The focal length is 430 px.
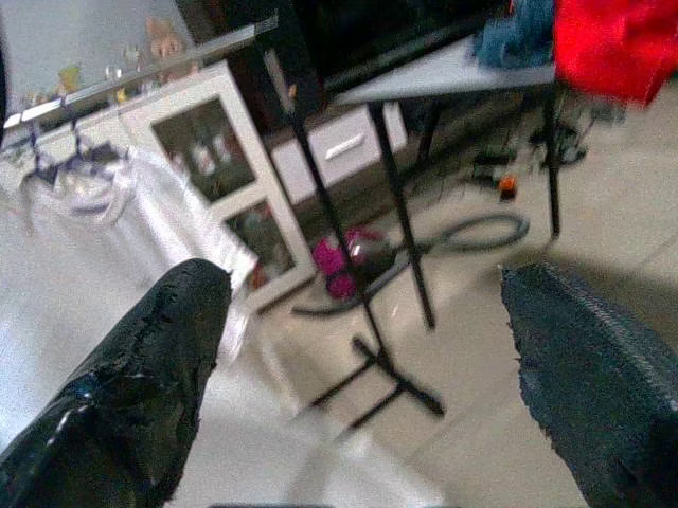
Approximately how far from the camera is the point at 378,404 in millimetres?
1050

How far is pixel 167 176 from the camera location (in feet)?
2.22

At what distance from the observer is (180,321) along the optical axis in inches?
2.99

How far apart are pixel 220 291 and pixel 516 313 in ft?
0.22

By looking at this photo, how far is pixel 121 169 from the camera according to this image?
2.175ft

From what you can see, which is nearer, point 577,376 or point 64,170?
point 577,376

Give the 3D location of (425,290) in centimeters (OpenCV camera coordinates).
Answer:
(24.2, 10.5, 116.4)

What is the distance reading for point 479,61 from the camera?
745mm

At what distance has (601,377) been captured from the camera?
68 millimetres

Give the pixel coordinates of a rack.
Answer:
(139,75)

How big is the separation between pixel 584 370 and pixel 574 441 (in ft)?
0.05

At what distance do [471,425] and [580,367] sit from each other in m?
0.96

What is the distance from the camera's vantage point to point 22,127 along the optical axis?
0.66 m

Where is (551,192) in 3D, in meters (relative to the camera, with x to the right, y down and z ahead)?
(0.653, -0.183, 1.292)

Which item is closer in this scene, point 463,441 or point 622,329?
point 622,329

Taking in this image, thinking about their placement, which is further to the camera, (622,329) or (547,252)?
(547,252)

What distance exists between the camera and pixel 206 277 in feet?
0.30

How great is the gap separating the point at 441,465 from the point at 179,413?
942 millimetres
